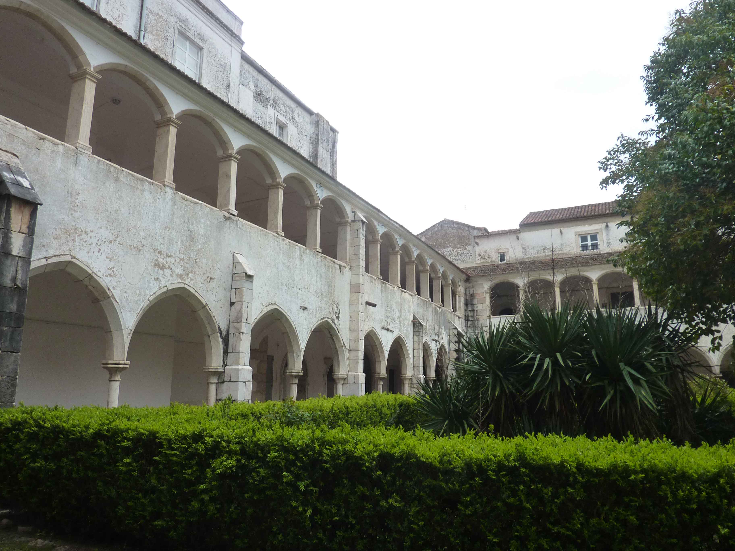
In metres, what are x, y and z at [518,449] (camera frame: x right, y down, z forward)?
(1.04, 1.19, 3.76)

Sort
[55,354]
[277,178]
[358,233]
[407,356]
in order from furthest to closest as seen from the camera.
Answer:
[407,356] → [358,233] → [277,178] → [55,354]

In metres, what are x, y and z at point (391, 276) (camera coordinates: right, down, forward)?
(0.82, 0.04, 18.69)

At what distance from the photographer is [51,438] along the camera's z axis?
5316 millimetres

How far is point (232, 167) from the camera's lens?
36.9 feet

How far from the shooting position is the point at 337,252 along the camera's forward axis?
17.6 m

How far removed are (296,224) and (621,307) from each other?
13.1 metres

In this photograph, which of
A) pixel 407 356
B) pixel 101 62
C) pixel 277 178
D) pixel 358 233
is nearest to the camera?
pixel 101 62

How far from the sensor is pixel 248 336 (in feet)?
35.3

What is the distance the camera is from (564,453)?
12.1 ft

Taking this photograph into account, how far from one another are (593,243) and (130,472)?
2606cm

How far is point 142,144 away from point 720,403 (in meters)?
12.6

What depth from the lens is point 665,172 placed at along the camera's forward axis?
8.84 metres

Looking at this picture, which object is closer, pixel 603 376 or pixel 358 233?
pixel 603 376

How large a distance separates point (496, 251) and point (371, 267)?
14338mm

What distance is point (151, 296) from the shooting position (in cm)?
908

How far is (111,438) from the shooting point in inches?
196

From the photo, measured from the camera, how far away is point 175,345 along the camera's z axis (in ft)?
45.7

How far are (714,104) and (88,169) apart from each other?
356 inches

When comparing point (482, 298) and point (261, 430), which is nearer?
point (261, 430)

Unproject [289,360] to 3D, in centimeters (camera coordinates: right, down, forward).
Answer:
(-183, 200, 1279)

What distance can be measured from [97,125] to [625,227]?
74.7 feet

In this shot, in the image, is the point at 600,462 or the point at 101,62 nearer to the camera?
the point at 600,462
